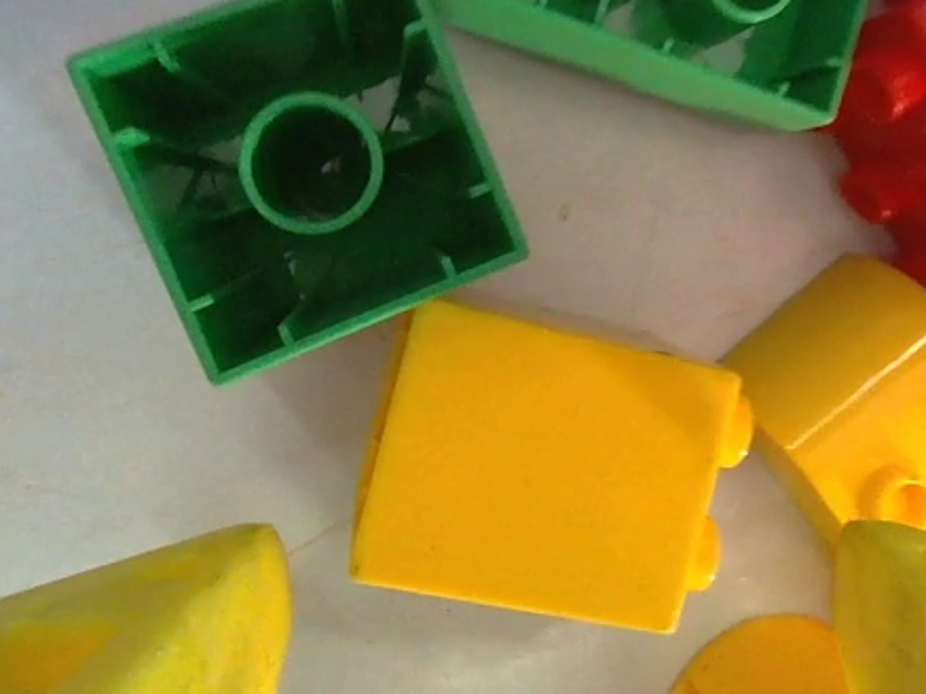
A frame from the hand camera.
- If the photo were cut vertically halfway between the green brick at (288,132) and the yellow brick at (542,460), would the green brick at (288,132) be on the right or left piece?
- Left
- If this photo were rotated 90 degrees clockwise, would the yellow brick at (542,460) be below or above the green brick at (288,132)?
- Below
